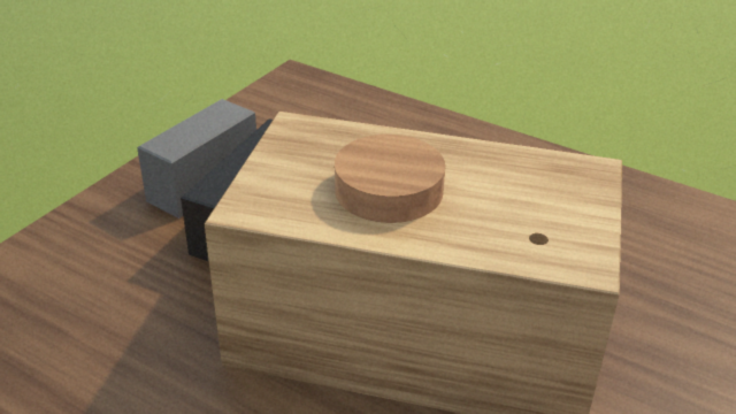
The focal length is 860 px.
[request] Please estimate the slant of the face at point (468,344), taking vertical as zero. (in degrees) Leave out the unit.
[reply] 0
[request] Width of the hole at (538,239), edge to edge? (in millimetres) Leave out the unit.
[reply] 6
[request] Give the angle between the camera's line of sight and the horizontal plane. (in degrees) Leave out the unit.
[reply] 37
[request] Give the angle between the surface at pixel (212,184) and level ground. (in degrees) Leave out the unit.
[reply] 0
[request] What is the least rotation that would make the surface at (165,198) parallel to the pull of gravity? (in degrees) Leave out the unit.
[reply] 0
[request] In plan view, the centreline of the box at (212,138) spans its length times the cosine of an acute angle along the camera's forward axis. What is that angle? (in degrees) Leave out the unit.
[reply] 35
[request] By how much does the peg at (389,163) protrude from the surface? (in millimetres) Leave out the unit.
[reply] 11
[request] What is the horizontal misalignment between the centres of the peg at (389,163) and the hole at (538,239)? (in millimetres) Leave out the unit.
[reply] 55
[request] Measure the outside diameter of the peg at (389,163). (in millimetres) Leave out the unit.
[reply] 38
